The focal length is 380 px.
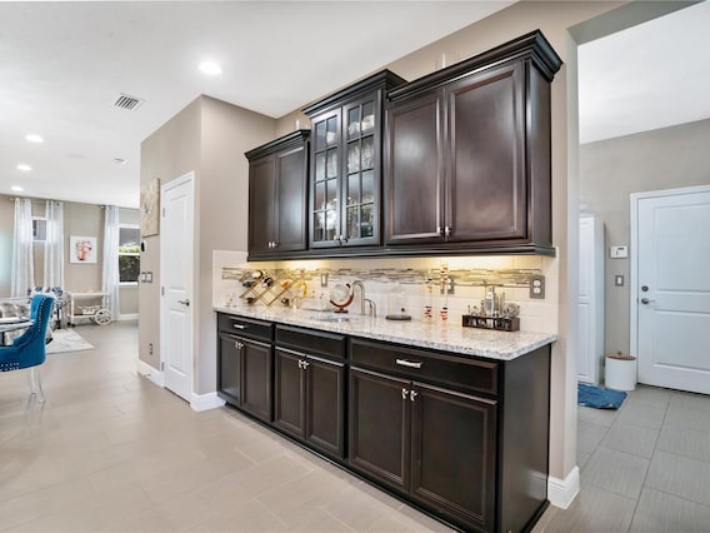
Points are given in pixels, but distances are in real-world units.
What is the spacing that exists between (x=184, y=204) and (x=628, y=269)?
16.3 ft

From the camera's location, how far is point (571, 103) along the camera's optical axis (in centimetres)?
218

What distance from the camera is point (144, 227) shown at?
15.5ft

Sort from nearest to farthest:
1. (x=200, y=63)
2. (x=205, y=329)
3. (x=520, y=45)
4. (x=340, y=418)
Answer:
1. (x=520, y=45)
2. (x=340, y=418)
3. (x=200, y=63)
4. (x=205, y=329)

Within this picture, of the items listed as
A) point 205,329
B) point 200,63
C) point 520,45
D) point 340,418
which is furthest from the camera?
point 205,329

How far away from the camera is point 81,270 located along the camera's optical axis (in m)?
9.35

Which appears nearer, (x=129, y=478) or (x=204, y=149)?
(x=129, y=478)

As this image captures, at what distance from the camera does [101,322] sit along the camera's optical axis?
910 cm

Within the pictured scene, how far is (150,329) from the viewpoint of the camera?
4596 millimetres

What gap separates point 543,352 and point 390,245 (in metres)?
1.13

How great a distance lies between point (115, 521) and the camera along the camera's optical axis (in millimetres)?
1997

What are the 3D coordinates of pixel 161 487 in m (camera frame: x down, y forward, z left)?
(1.31, 2.30, 1.14)

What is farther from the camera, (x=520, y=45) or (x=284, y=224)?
(x=284, y=224)

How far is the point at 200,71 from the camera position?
127 inches

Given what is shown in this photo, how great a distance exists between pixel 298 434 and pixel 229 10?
2.87 meters

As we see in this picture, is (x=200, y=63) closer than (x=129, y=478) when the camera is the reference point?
No

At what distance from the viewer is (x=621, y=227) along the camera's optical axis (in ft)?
14.3

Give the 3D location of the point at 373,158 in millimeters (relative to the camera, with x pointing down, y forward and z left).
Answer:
(-763, 2682, -133)

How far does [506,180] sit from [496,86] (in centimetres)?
53

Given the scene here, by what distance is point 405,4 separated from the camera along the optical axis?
2.36m

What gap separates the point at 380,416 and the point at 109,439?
220 centimetres

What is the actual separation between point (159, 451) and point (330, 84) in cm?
323

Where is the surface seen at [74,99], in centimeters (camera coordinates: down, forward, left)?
(-161, 380, 270)
